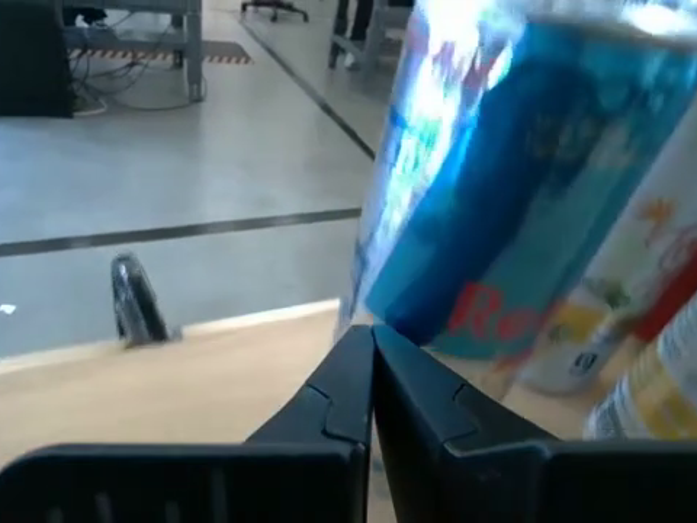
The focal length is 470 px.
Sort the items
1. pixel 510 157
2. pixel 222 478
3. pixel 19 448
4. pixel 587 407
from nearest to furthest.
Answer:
pixel 222 478 → pixel 510 157 → pixel 19 448 → pixel 587 407

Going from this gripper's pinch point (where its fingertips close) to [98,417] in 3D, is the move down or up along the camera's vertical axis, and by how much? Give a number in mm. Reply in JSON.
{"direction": "down", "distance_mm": 30}

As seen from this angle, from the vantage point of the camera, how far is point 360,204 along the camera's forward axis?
84.22 inches

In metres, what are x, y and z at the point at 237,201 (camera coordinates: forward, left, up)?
(1.973, 0.470, 0.254)

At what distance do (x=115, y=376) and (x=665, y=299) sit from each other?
191mm

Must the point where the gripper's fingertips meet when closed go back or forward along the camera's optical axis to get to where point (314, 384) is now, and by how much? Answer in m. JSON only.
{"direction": "back", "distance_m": 0.035}

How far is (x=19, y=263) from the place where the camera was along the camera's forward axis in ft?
4.744

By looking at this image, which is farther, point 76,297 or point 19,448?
point 76,297

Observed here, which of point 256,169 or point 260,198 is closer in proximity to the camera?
point 260,198

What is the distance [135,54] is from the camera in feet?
9.592

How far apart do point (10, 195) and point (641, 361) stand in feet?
6.867

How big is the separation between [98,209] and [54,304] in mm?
520

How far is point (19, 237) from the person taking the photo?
153.6 centimetres

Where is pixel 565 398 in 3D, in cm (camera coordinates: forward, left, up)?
(18.9, -8.6, -5.4)

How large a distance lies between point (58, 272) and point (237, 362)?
1549 millimetres

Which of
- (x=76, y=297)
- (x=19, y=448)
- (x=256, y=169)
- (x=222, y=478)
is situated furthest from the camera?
(x=256, y=169)

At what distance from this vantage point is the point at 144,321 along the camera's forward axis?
19.6cm

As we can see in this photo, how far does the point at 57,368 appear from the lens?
0.519 ft

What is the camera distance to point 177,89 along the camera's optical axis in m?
2.814

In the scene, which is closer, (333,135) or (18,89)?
(18,89)

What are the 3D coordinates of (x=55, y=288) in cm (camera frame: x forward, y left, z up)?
(139.3, 89.4, -8.2)

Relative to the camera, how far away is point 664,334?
14.9 cm

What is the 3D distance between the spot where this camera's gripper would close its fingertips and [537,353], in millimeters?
98

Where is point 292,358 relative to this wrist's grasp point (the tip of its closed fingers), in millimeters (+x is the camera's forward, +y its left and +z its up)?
(73, 28, -18)

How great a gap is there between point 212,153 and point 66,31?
3.427ft

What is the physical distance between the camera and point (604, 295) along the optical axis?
0.159 meters

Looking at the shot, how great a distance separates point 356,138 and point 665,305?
2657 mm
